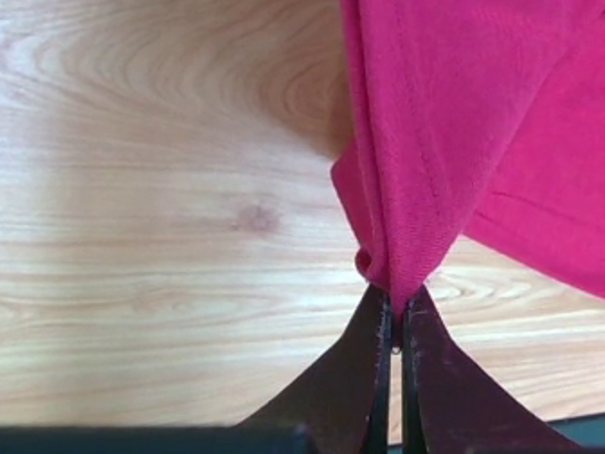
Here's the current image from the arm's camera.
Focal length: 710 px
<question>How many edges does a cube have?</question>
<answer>Twelve</answer>
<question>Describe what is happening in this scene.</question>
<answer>A dark gripper at the bottom of the view is pinching part of a bright pink cloth. The cloth hangs in folds toward the upper right, above a light wooden surface with visible grain. A strip of dark teal shows along the bottom edge.</answer>
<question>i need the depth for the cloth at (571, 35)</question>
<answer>The camera's distance to the cloth at (571, 35) comes out to 9.8 in.</answer>
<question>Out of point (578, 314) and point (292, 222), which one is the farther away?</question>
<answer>In terms of distance to the camera, between point (578, 314) and point (292, 222) the larger belongs to point (578, 314).</answer>
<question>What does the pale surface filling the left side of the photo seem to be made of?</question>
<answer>Wood, or a wood-look material</answer>
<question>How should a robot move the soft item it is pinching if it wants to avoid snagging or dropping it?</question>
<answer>Keep a firm grip and lift it slowly and smoothly so it doesn't slip or catch.</answer>
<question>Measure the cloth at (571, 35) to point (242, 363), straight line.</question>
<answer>The real-world distance between the cloth at (571, 35) and point (242, 363) is approximately 7.1 in.</answer>
